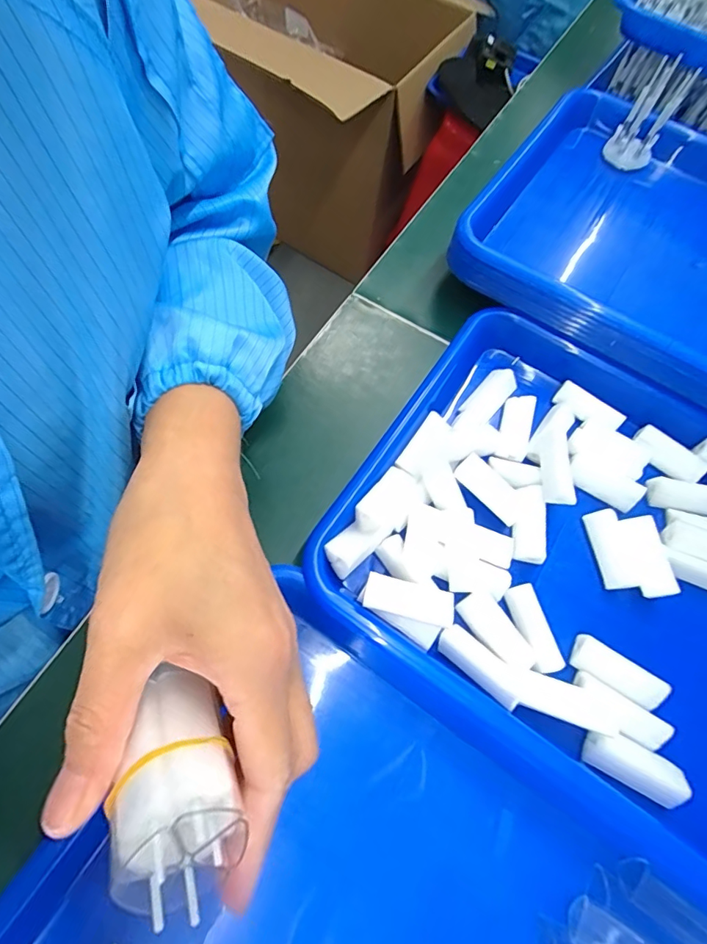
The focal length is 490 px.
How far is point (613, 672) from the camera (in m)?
0.26
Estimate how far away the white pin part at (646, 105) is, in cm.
39.3
